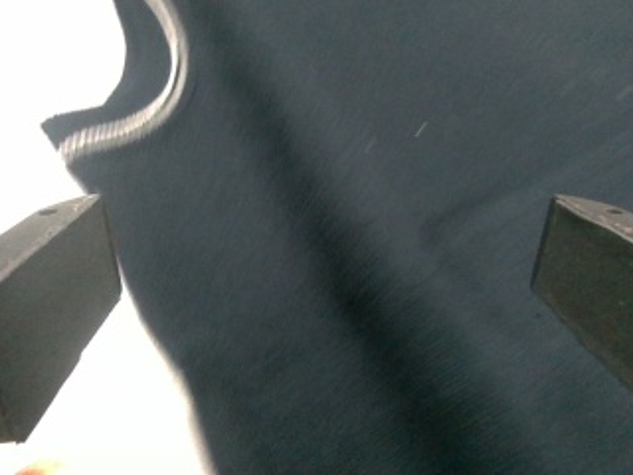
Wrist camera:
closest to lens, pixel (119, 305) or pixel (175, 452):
Pixel (175, 452)
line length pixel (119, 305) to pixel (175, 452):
46 millimetres
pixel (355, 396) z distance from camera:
120 millimetres
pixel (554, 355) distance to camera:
133 millimetres
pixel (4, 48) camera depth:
200 millimetres
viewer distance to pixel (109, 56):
202 millimetres
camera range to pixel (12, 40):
204 millimetres
